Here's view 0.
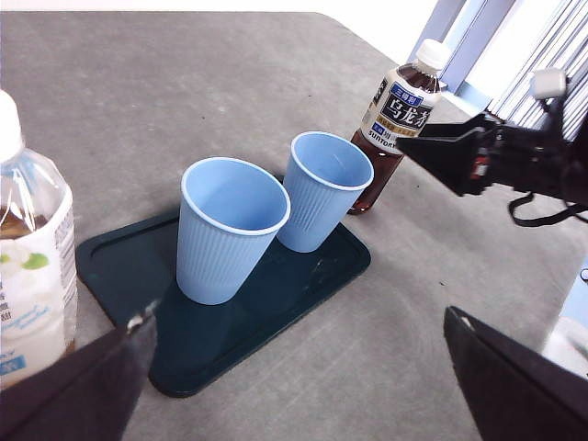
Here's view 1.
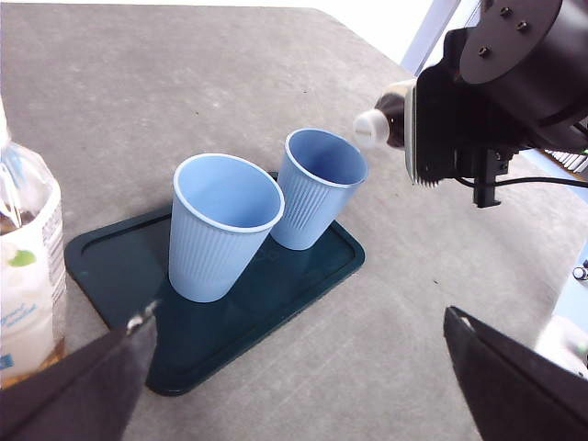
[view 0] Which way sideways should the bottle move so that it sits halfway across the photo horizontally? left
